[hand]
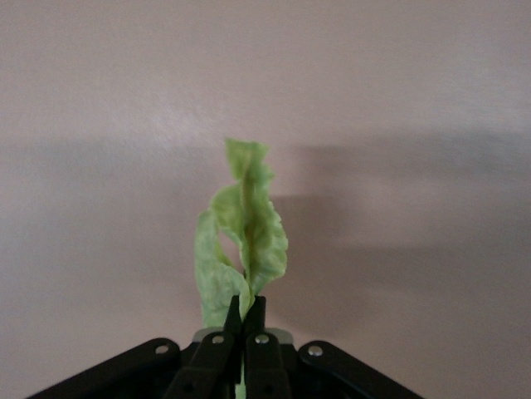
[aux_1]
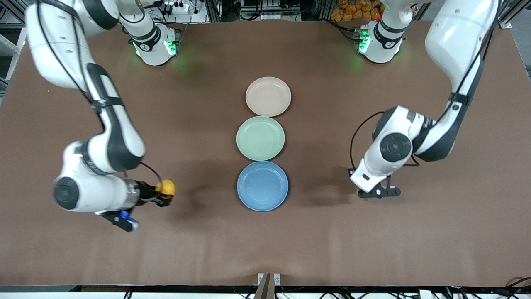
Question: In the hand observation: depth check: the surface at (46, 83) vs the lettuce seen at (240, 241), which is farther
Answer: the surface at (46, 83)

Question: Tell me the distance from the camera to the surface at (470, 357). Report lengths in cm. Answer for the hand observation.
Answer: 24cm

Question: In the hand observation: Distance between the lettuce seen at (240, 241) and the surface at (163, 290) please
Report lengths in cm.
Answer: 15cm

